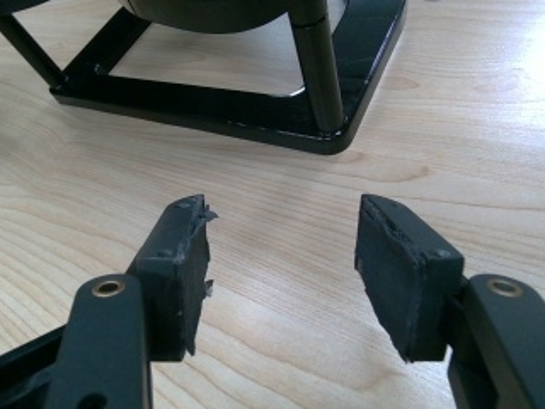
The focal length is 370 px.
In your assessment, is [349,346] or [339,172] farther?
[339,172]

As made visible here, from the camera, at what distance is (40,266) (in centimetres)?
22.3

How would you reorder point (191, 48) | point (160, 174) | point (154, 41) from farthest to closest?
1. point (154, 41)
2. point (191, 48)
3. point (160, 174)

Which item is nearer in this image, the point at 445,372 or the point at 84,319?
the point at 84,319

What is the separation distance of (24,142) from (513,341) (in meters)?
0.35

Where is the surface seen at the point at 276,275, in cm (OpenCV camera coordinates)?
(0.2, 3.4, 18.0)

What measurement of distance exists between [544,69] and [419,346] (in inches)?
7.77

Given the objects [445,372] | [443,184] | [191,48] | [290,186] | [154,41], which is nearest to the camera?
[445,372]

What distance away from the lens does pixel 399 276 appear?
0.262ft

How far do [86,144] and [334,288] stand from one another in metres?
0.22

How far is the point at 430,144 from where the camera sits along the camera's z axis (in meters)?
0.20

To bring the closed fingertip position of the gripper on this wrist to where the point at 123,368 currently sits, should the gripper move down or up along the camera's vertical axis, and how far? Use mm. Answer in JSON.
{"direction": "down", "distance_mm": 17}

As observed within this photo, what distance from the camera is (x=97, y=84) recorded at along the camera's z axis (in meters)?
0.29

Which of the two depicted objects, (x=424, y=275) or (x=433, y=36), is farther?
(x=433, y=36)

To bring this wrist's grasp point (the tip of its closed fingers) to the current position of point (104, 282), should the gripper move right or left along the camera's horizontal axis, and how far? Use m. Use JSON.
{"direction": "left", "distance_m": 0.034}

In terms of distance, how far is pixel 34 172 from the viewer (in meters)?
0.27

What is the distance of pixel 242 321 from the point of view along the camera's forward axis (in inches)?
6.76

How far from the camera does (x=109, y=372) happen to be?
0.05 m

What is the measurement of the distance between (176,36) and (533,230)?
0.976ft

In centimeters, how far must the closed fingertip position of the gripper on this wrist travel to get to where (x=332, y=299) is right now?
6.9

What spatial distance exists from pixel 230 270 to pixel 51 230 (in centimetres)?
13.5

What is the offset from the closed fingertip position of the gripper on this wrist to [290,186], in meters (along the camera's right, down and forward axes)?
(0.007, -0.016, 0.092)

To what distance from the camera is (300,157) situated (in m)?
0.21

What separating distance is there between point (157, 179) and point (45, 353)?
0.588 ft

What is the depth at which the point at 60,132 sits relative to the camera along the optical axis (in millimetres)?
293

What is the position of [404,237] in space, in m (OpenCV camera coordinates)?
(0.028, 0.007, 0.080)

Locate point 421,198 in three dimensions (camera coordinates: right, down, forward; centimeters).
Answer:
(7.1, -0.3, 18.1)
